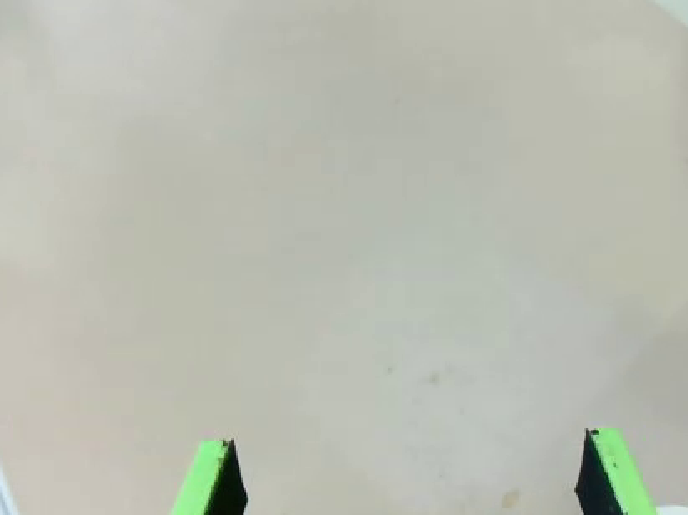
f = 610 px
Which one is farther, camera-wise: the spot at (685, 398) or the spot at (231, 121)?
The spot at (231, 121), I'd say.
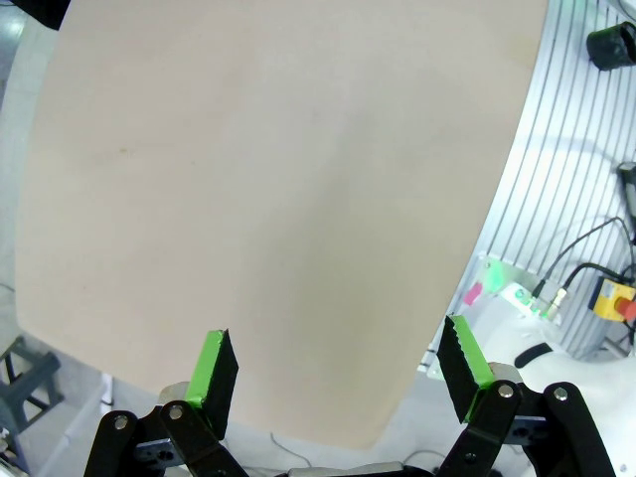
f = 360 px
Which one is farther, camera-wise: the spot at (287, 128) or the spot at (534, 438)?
The spot at (287, 128), I'd say.
